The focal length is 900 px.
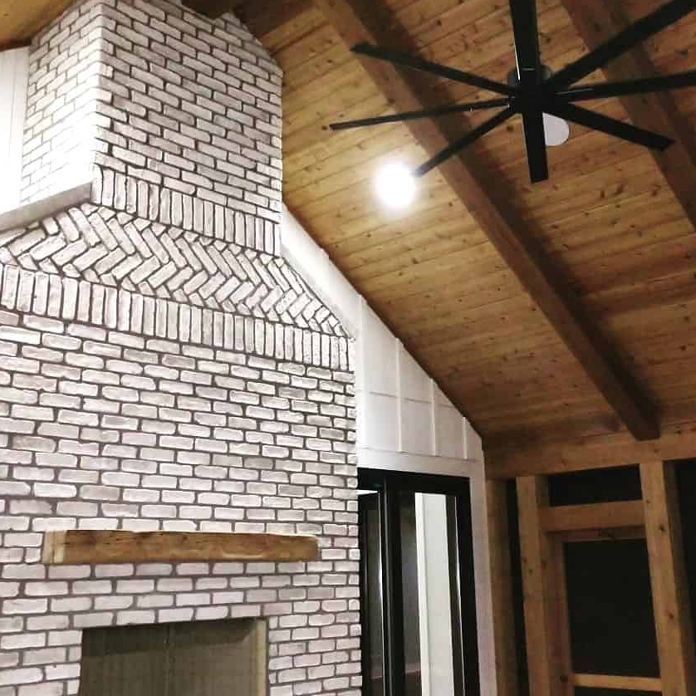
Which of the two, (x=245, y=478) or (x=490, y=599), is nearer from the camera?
(x=245, y=478)

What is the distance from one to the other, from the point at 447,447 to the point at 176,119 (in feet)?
11.0

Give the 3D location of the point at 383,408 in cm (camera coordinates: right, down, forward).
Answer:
(26, 45, 670)

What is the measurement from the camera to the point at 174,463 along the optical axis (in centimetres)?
469

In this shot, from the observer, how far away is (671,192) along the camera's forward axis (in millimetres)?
5112

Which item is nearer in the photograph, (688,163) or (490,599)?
(688,163)

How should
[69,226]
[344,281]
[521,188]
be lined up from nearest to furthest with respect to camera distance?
1. [69,226]
2. [521,188]
3. [344,281]

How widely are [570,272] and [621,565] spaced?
2452 millimetres

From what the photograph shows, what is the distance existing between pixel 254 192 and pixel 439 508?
3.06m

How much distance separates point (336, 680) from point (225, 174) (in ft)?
9.87

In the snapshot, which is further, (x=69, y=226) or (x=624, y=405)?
(x=624, y=405)

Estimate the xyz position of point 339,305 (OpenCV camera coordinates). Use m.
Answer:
(-0.06, -0.32, 6.71)

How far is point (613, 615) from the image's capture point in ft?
22.5

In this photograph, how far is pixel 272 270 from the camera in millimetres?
5474

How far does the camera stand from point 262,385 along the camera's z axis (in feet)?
17.1

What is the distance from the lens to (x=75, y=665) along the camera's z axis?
4132mm

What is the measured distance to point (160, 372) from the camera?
4.74m

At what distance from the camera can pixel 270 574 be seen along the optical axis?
16.4ft

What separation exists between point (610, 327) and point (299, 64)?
2.71 metres

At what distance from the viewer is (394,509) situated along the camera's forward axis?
6.55 meters

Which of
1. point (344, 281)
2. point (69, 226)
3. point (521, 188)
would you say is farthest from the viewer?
point (344, 281)

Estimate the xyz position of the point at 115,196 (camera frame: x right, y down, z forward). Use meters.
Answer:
(-1.23, -0.80, 4.80)

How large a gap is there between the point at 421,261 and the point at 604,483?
230 centimetres
